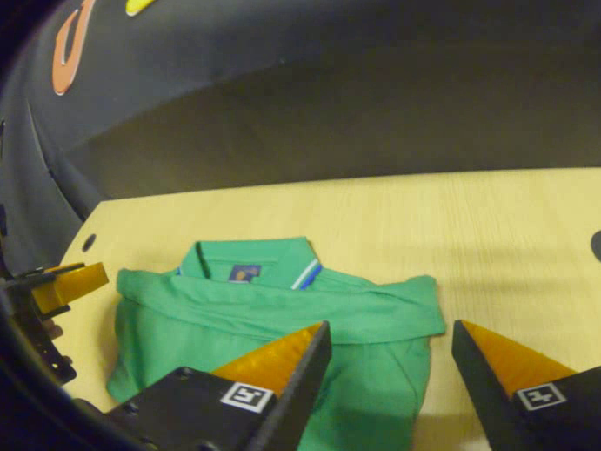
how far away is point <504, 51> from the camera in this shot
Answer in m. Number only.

0.136

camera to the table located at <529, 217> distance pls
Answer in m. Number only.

0.209

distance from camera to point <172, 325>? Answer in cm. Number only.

25.9

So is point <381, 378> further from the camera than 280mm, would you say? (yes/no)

no

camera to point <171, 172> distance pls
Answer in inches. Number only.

16.3

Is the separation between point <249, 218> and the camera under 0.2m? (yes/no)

no

